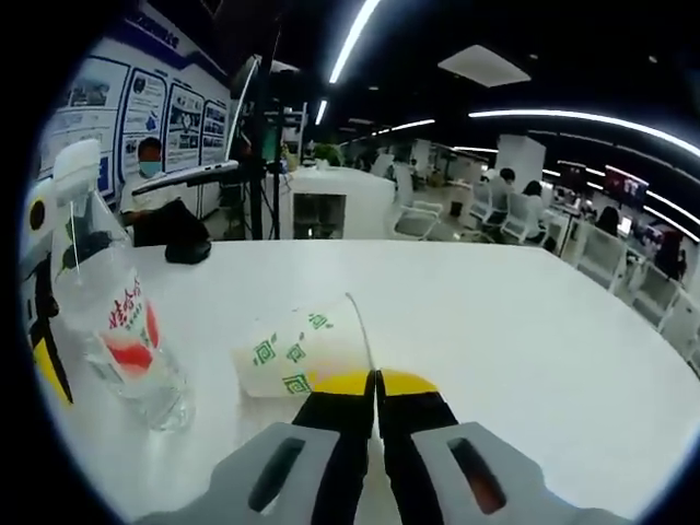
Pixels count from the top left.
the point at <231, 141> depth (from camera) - 37.5 cm
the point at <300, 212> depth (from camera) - 208.7 cm
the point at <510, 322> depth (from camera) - 25.3 cm
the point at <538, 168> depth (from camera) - 359.4 cm
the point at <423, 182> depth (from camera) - 487.0 cm
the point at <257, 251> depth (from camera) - 36.6 cm
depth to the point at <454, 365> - 18.9 cm
